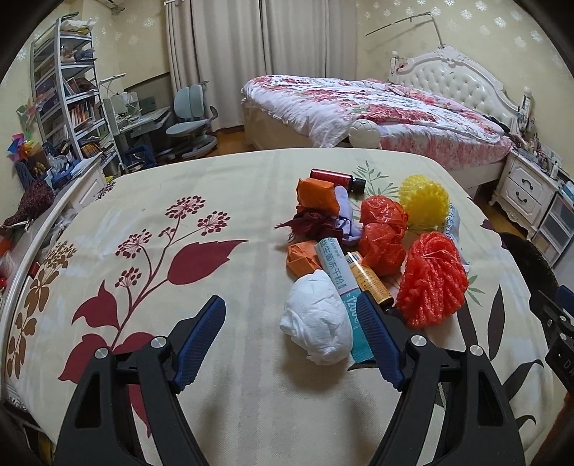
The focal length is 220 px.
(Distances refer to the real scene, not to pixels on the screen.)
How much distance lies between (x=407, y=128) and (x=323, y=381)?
78.3cm

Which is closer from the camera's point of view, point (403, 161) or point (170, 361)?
point (170, 361)

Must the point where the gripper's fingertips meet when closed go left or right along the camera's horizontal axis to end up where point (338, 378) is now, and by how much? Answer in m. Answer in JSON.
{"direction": "right", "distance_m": 0.033}

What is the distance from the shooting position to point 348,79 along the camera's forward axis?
2.464m

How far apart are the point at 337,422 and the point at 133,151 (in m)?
2.150

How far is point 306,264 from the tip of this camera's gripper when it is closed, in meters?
0.044

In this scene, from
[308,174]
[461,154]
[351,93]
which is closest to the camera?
[308,174]

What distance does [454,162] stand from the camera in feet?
2.577

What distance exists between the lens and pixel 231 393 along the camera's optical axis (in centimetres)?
11.6

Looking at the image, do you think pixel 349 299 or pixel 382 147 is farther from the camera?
pixel 382 147

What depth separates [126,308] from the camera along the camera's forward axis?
0.529 ft

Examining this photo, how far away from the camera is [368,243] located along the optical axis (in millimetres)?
162

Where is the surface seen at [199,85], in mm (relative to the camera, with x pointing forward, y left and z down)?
(1709, 912, -1603)

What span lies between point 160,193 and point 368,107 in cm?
70.6

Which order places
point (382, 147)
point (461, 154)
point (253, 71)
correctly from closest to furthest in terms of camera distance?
point (382, 147) < point (461, 154) < point (253, 71)

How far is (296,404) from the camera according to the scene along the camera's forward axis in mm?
110

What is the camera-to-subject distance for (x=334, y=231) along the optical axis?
0.181 m

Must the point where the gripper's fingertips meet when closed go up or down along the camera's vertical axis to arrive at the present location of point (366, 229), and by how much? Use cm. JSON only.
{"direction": "up", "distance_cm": 4.3}

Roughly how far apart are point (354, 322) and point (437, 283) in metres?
0.064

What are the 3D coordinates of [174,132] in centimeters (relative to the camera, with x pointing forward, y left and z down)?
(175.4, 111.5, -105.7)

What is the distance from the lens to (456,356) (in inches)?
2.23

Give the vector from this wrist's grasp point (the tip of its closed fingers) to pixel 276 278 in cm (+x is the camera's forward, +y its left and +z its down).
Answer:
(5.2, 1.0, -0.3)

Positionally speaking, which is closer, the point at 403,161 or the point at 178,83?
the point at 403,161

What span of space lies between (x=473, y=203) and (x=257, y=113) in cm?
149.1

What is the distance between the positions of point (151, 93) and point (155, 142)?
666 millimetres

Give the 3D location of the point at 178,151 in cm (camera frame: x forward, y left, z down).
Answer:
(207.5, 121.9, -98.7)

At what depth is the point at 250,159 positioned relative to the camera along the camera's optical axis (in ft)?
1.192
